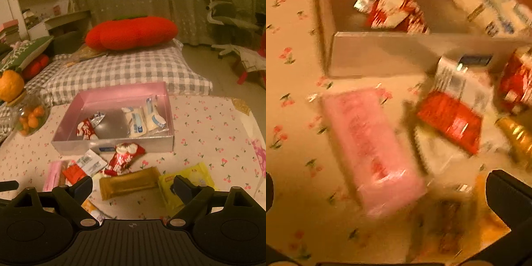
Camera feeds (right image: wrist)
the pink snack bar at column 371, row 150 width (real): 3.8 cm
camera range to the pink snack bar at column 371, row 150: 20.1 cm
